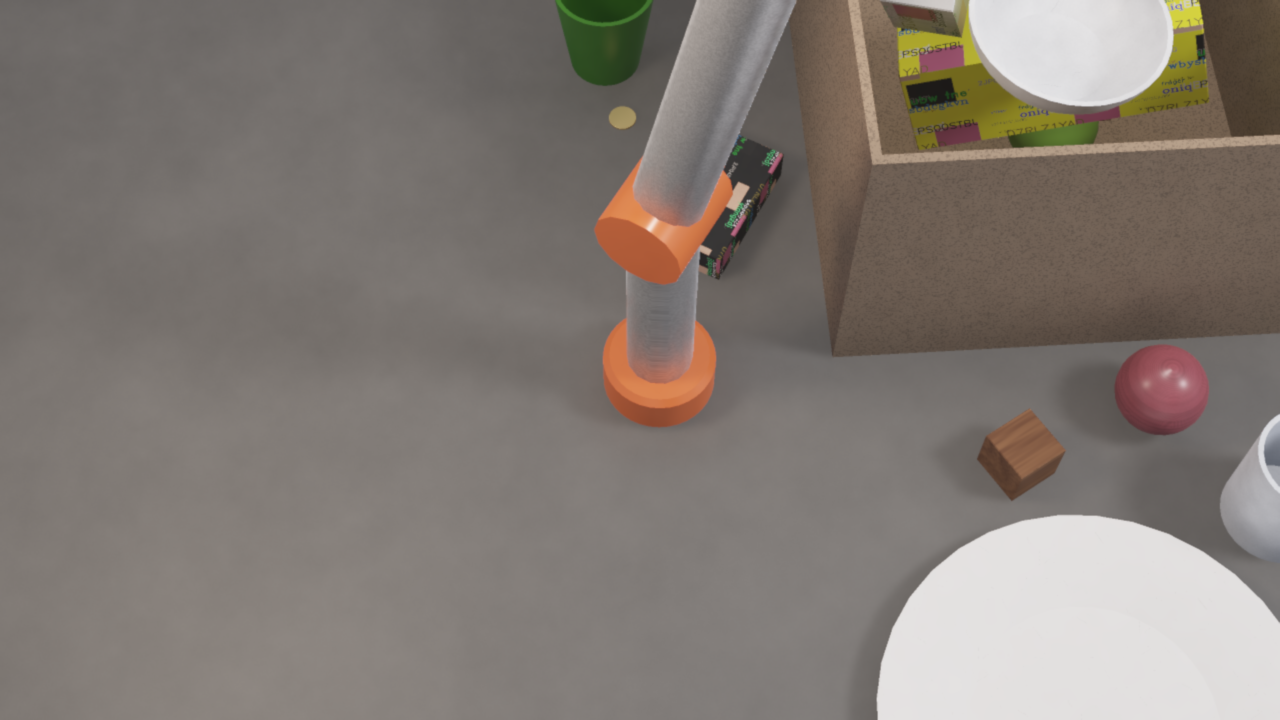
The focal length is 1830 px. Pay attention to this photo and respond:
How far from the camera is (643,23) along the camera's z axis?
1230mm

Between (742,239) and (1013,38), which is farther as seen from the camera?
(742,239)

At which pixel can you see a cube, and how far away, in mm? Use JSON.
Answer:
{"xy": [1020, 454], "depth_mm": 1110}

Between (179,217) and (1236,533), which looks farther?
(179,217)

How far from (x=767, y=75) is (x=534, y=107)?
0.166 m

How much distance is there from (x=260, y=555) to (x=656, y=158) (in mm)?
379

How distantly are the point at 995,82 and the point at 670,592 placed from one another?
37.9 cm

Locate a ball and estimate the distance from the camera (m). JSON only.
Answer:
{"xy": [1161, 389], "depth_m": 1.111}

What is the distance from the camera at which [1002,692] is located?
1.071 m

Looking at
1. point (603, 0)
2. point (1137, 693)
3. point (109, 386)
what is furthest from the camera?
point (603, 0)

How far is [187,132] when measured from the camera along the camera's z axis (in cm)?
126.1

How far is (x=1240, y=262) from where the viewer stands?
1106mm

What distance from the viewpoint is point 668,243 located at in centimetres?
96.3

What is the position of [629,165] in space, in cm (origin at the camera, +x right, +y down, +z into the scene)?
(-0.7, -13.3, 125.0)

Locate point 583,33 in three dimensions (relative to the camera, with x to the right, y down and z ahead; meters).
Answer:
(-0.038, -0.218, 1.221)

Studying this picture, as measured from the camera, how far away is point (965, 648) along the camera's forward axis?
42.51 inches

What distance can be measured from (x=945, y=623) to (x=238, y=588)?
1.393 feet

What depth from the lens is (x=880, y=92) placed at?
1277 mm

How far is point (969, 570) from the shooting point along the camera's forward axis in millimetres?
1096
